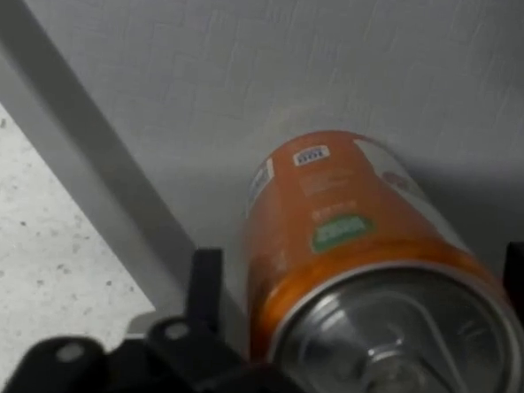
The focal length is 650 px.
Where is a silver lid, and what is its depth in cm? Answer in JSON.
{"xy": [400, 345], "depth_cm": 13.0}
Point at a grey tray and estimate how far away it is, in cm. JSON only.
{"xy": [183, 26], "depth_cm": 20.4}
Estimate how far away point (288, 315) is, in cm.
13.2
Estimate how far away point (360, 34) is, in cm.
20.6
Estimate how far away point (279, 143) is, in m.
0.218
